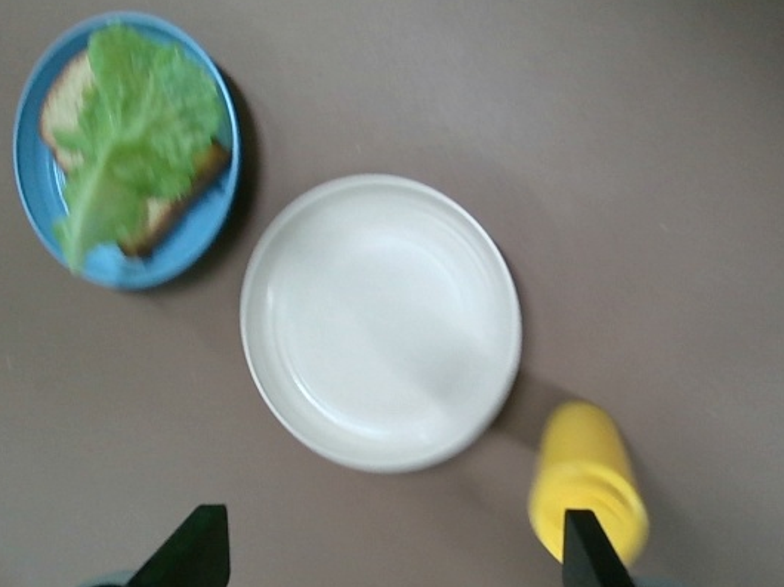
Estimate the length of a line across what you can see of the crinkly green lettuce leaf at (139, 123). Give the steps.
Physical size ≈ 15.1 cm
Edges: (97, 245), (168, 44)
Size in the image = sqrt((168 - 97)^2 + (245 - 44)^2) = 213 px
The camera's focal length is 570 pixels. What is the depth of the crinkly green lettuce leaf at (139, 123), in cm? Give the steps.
Distance = focal length * physical size / size in the image = 570 * 15.1 / 213 = 40.4 cm
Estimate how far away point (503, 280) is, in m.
0.365
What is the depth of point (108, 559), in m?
0.485
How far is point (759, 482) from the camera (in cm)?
35.9
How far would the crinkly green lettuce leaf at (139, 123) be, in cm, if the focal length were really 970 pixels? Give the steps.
Distance = focal length * physical size / size in the image = 970 * 15.1 / 213 = 68.8 cm
